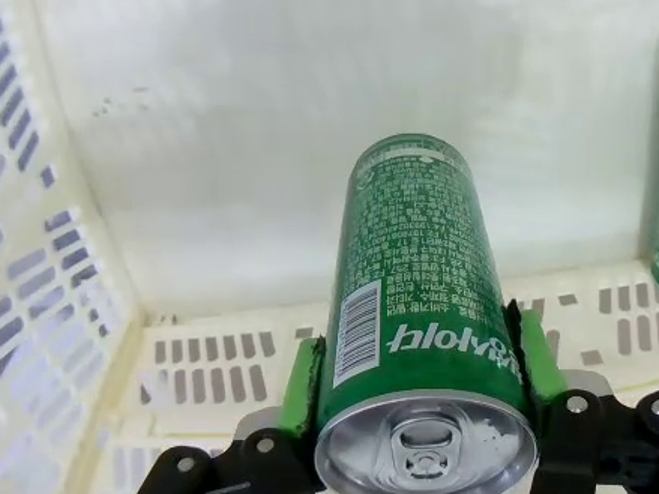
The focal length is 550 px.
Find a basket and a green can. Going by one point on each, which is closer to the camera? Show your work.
Basket: pixel (371, 66), depth: about 24.4 cm
Green can: pixel (422, 277), depth: about 13.5 cm
Comparison: 13.5 < 24.4
Closer to the camera: green can
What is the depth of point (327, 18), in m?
0.231
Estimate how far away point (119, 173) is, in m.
0.266
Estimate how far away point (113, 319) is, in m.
0.282
